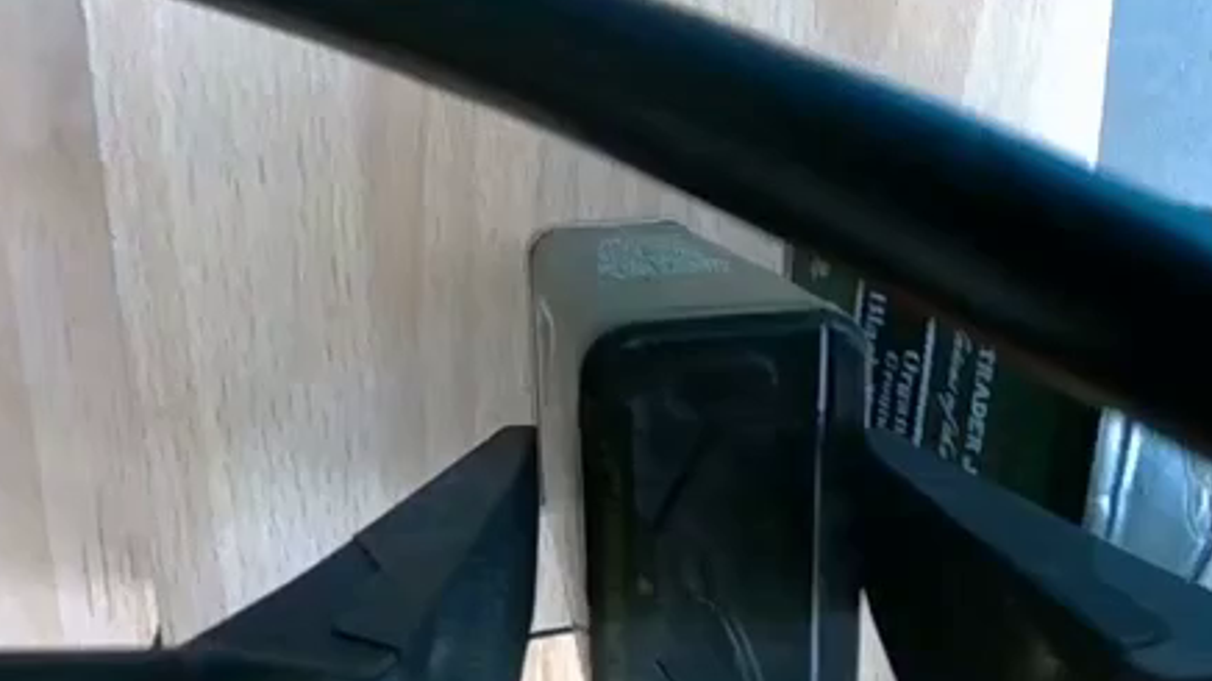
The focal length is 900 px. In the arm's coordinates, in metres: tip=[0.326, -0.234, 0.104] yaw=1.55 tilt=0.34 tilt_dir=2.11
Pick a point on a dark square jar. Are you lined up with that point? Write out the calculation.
Dark square jar: at (707, 512)
Going straight down, the gripper lands at: (703, 463)
Offset right in the image ~ -0.005 m
Offset up in the image ~ 0.000 m
Image right, in the arm's axes = (cos(yaw), sin(yaw)) = (cos(1.55), sin(1.55)) = (0.021, 1.000)
Image up, in the arm's axes = (-sin(yaw), cos(yaw)) = (-1.000, 0.021)
Move = offset right * image right + offset up * image up = -0.005 * (0.021, 1.000) + 0.000 * (-1.000, 0.021) = (0.000, -0.005) m
Target = tip + move = (0.326, -0.234) + (0.000, -0.005) = (0.326, -0.239) m
Distance to move = sqrt(0.000**2 + (-0.005)**2) = 0.005 m
Lined up (within 0.02 m)? 0.005 < 0.02, so yes
